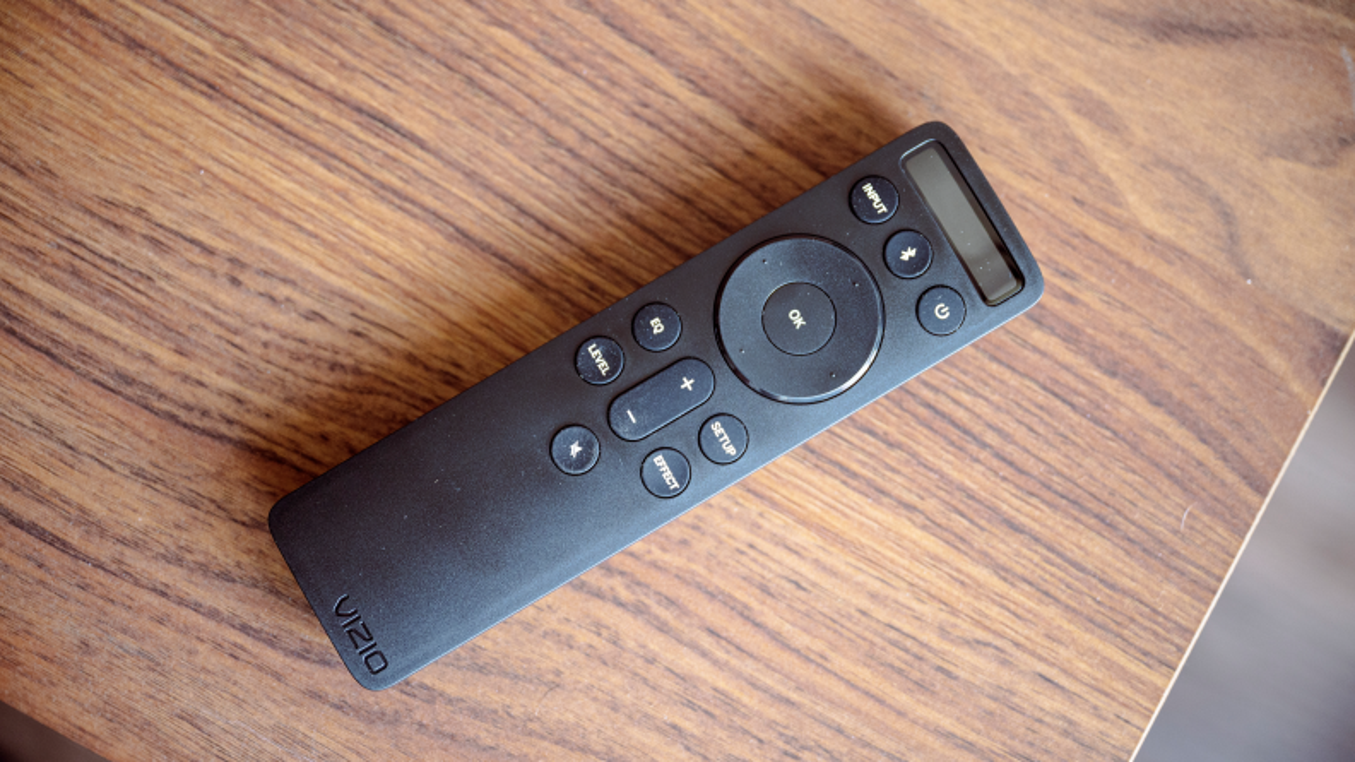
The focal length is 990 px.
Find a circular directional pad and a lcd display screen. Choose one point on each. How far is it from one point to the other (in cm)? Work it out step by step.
Circular directional pad: pixel (799, 319), depth: about 19.7 cm
Lcd display screen: pixel (964, 223), depth: about 19.7 cm
Offset across the image: about 3.8 cm
Depth offset = 19.7 - 19.7 = 0.0 cm
Distance = sqrt(offset across the image^2 + depth offset^2) = sqrt(3.8^2 + 0.0^2) = 3.8 cm
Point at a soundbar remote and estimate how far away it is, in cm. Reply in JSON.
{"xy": [652, 404], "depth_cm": 19.3}
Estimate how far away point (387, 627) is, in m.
0.189
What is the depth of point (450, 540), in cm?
19.0
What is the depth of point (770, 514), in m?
0.209
